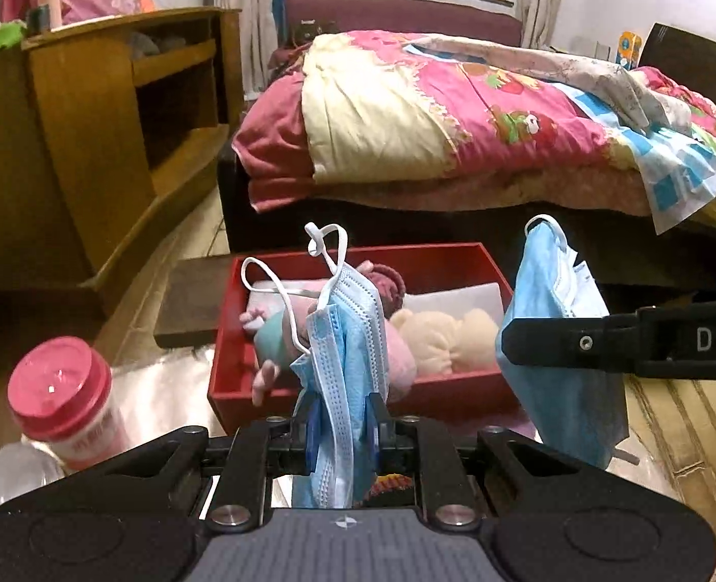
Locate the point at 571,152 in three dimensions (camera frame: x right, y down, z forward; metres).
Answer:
(0.303, -0.200, 0.454)

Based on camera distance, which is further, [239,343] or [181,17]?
[181,17]

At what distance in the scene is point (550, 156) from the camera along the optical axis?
457 millimetres

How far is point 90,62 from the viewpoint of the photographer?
0.497 metres

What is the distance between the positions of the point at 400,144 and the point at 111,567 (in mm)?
470

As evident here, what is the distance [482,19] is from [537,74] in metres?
2.187

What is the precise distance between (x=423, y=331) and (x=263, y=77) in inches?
100.03

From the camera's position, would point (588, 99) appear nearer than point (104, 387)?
No

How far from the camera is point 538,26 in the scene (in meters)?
2.082

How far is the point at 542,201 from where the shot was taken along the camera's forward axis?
0.524 m

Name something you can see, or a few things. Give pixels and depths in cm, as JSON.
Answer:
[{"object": "cream plush toy", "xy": [443, 343], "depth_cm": 30.3}, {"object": "pink lid", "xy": [66, 394], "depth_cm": 16.9}, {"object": "wooden cabinet", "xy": [92, 139], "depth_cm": 56.9}, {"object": "folded blue face mask", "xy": [344, 358], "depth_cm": 14.1}, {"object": "red box", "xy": [489, 272], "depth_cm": 39.1}, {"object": "bed", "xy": [449, 114], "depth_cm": 44.6}]

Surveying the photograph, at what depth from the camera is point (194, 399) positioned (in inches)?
12.80

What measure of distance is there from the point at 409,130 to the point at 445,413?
1.089ft

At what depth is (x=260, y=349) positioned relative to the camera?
30.0 centimetres

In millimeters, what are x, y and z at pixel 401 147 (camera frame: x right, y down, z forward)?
(54, -176, 442)

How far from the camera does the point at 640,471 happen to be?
0.882 ft

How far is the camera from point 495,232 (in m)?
0.549
